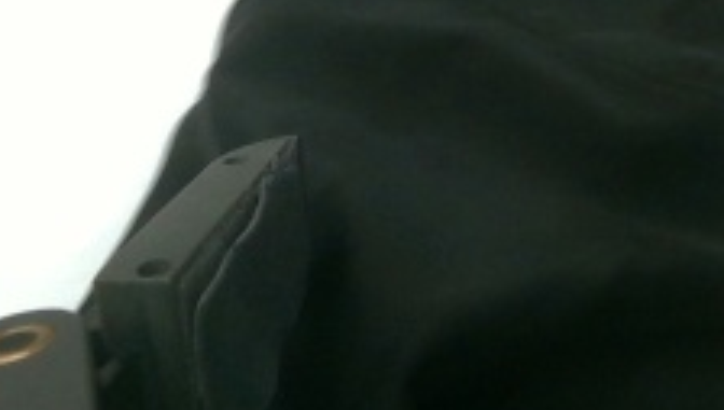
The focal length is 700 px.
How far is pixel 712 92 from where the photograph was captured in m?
0.154

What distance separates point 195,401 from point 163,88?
147 millimetres

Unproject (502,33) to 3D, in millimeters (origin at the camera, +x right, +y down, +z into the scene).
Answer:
(34, -41, 162)

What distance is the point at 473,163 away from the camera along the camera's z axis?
5.96 inches

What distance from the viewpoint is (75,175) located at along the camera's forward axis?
0.628ft

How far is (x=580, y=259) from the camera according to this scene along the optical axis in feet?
0.433

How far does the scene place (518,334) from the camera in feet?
0.407

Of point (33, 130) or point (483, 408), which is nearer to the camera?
point (483, 408)

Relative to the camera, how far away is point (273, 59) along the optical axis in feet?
0.534

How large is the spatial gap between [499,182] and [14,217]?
11.9cm

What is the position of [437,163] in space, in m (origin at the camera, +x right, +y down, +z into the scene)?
(0.017, -0.009, 0.151)

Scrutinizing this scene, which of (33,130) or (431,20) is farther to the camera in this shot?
(33,130)

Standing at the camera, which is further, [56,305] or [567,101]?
[56,305]

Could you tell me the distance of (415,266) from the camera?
0.133 meters

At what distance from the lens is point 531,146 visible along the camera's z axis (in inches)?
6.03

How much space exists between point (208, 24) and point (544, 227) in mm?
123

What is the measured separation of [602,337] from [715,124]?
0.061 meters

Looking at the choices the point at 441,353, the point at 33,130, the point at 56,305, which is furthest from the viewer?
the point at 33,130

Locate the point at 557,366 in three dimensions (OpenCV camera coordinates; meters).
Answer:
(0.035, 0.029, 0.125)

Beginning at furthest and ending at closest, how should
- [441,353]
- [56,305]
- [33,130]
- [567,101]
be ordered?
[33,130], [56,305], [567,101], [441,353]

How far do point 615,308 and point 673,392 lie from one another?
0.018 meters

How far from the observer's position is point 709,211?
143mm

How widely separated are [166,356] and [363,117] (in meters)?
0.096
